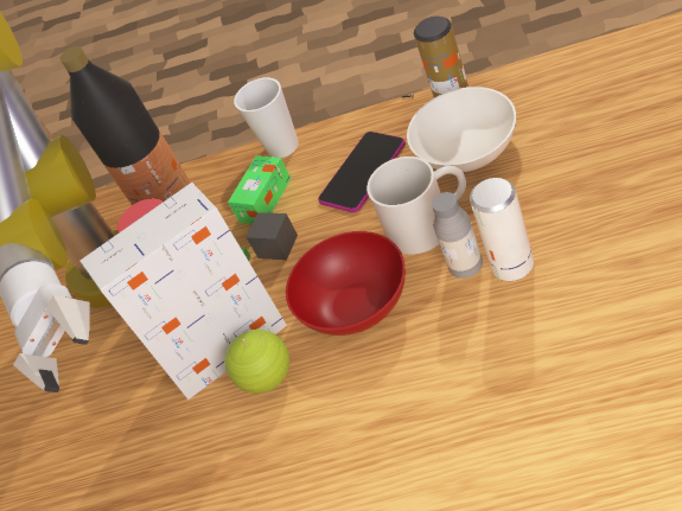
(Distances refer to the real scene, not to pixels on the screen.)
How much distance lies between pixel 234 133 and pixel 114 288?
1547mm

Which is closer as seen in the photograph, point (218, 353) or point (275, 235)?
point (218, 353)

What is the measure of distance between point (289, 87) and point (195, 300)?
1.570 m

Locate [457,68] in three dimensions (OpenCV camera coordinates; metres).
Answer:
(0.162, -0.261, 1.370)

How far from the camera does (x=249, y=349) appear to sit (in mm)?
1155

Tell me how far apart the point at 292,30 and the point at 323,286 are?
1.687 m

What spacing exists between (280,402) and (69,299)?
0.274 meters

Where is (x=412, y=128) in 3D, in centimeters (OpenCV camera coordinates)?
(9.8, -17.5, 135.5)

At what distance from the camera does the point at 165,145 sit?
134.8 centimetres

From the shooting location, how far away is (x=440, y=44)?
133.1cm

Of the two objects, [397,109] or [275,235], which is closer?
[275,235]

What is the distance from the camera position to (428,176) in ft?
4.116

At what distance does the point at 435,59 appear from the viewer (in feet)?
4.427

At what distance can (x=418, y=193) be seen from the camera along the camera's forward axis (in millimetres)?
1300

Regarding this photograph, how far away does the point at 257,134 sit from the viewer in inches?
56.60

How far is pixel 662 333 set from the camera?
1.076 meters
